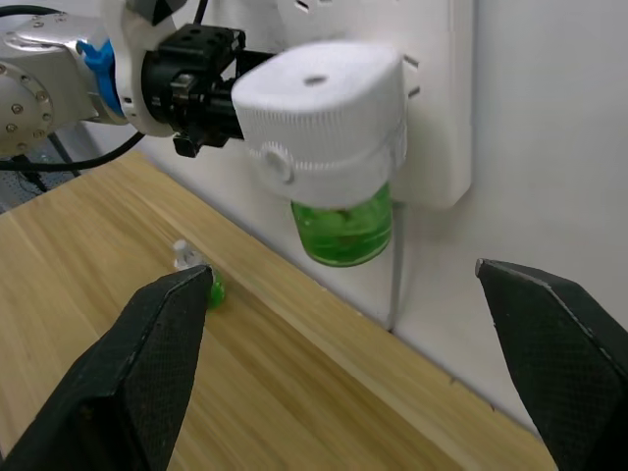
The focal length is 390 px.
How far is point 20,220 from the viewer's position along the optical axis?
0.563 meters

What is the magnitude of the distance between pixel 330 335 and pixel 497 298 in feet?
0.941

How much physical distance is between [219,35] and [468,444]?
0.329 metres

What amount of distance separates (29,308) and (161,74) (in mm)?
384

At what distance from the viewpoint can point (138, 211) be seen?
0.542 metres

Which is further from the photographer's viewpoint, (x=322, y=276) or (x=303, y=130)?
(x=322, y=276)

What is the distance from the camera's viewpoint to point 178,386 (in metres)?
0.077

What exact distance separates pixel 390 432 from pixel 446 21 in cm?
28.5

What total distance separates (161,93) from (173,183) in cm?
41.4

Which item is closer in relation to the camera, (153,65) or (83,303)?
(153,65)

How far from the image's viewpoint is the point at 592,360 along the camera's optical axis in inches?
2.46

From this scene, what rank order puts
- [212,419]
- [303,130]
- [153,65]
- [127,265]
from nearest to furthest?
[303,130] → [153,65] → [212,419] → [127,265]

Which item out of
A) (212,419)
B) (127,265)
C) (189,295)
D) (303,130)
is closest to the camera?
(189,295)

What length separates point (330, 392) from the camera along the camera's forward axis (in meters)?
0.329

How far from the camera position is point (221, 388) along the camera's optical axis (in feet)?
1.117

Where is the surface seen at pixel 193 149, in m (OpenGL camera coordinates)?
(-0.067, 0.049, -0.210)

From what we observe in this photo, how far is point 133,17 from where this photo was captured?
0.592 feet

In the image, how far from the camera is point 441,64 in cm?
16.6

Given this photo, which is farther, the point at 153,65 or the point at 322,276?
the point at 322,276

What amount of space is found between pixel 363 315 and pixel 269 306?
9.7 centimetres

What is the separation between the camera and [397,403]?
0.319m

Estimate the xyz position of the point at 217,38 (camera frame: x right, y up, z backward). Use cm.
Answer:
(-5.0, 10.3, -19.5)

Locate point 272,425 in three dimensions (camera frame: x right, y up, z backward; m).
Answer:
(-0.035, -0.153, -0.314)
